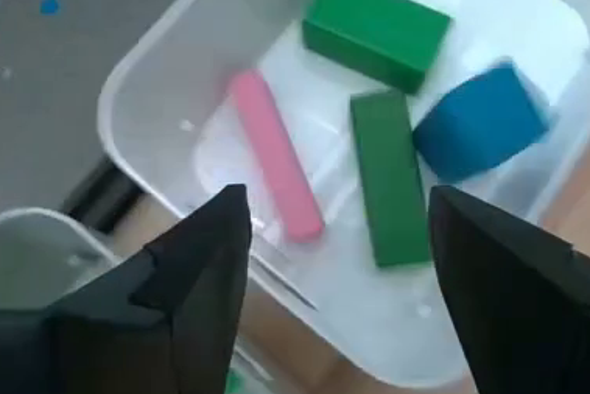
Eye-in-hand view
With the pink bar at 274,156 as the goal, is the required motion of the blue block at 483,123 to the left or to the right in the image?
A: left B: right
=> A: left
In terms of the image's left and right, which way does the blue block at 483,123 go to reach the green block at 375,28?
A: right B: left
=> B: left
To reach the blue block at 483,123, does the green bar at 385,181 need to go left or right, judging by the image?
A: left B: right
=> B: right
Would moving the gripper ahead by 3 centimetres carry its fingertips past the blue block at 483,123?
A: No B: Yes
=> A: No
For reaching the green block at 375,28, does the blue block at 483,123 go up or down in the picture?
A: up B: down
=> A: up
